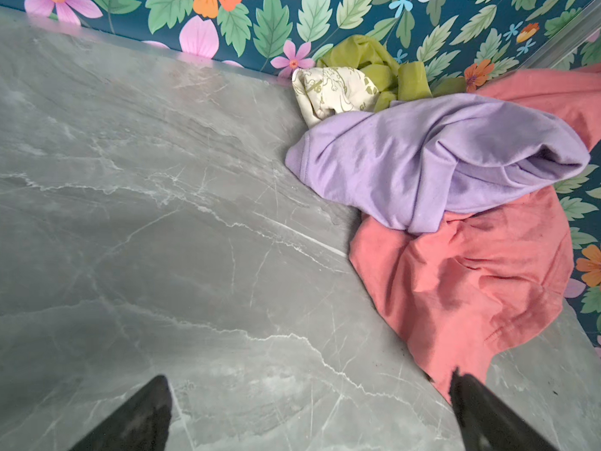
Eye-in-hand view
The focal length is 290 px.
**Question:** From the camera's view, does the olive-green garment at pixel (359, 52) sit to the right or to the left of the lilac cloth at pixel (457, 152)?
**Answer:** left

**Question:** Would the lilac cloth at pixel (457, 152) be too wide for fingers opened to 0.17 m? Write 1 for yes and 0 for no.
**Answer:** 0

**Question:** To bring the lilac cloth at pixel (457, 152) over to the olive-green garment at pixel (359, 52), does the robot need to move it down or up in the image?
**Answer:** up

